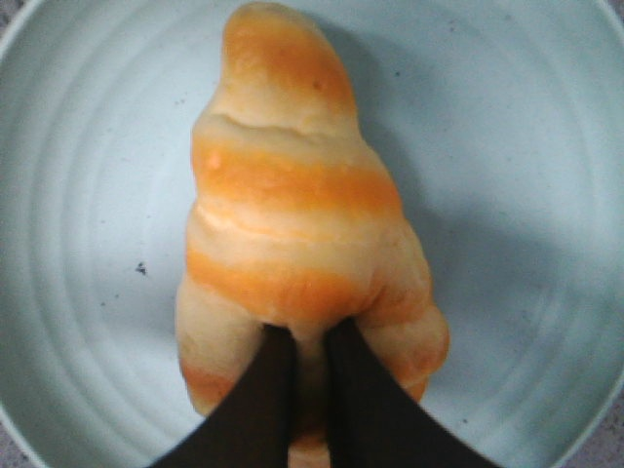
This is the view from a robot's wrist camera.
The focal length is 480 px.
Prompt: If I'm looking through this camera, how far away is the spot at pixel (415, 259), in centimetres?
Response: Somewhere near 13 centimetres.

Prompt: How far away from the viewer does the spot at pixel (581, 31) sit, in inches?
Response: Somewhere near 5 inches.

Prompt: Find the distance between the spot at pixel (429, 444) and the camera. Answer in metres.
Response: It's 0.07 metres away.

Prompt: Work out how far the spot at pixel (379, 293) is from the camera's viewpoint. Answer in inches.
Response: It's roughly 5 inches from the lens.

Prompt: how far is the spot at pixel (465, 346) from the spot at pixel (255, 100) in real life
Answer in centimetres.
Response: 11 centimetres

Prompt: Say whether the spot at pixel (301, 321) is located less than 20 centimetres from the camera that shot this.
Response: Yes

